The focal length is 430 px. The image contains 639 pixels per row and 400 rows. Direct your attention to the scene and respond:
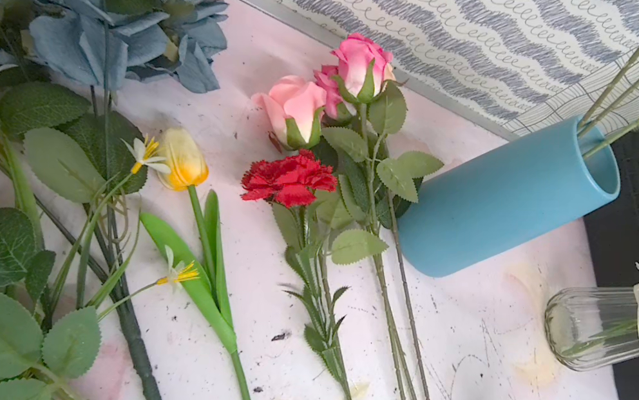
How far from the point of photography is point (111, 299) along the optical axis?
1.052 feet

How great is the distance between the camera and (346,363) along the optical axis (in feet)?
1.284

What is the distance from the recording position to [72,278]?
0.317 m

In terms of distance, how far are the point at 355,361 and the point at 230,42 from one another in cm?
29.7

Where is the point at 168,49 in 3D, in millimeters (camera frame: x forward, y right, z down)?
(353, -104, -103)

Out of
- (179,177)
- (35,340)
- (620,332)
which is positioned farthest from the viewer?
(620,332)

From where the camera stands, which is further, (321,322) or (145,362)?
(321,322)

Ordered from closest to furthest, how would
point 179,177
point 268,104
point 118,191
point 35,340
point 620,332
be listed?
point 35,340, point 118,191, point 179,177, point 268,104, point 620,332

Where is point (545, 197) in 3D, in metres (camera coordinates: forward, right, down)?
(0.315, 0.180, -0.002)

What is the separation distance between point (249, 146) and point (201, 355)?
16.6 centimetres

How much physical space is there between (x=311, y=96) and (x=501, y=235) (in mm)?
203

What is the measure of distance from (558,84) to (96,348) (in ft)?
1.911

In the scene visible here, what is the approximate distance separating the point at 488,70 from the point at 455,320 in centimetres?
31.4

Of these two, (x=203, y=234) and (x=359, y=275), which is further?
(x=359, y=275)

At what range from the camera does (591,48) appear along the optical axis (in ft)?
1.611

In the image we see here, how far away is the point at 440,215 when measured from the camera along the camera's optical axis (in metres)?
0.400

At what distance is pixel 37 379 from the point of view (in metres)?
0.265

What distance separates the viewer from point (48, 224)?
1.046ft

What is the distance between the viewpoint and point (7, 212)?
293 mm

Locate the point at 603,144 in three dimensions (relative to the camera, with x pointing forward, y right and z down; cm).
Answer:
(32.3, 24.0, -4.4)

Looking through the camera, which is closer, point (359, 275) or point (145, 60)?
point (145, 60)

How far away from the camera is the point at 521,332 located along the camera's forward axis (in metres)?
0.514

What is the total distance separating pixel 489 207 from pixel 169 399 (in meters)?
0.271
